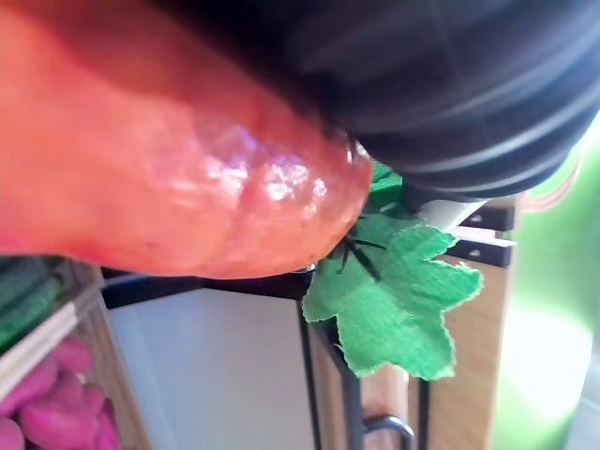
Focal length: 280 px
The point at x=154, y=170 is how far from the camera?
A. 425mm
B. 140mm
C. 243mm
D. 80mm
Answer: D
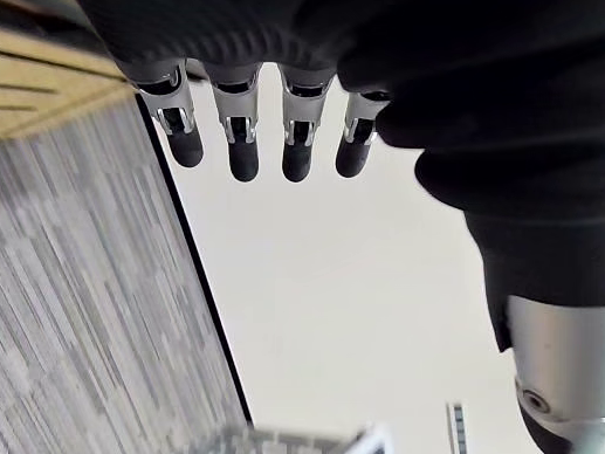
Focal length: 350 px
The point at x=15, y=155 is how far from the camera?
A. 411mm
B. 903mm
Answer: B
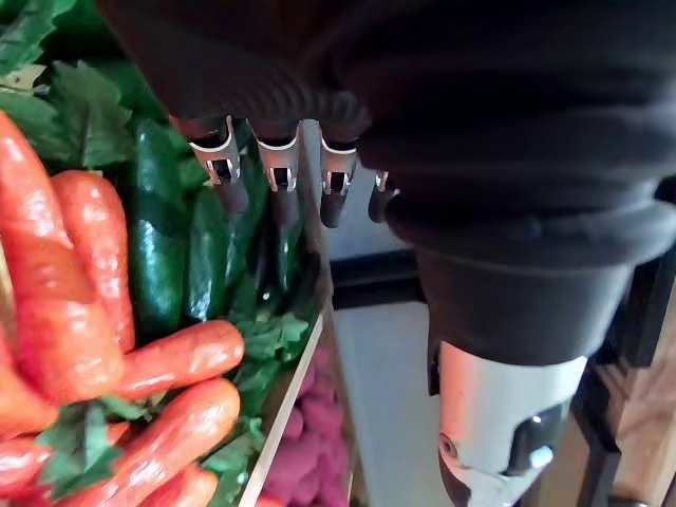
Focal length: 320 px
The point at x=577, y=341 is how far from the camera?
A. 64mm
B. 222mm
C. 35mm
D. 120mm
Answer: A
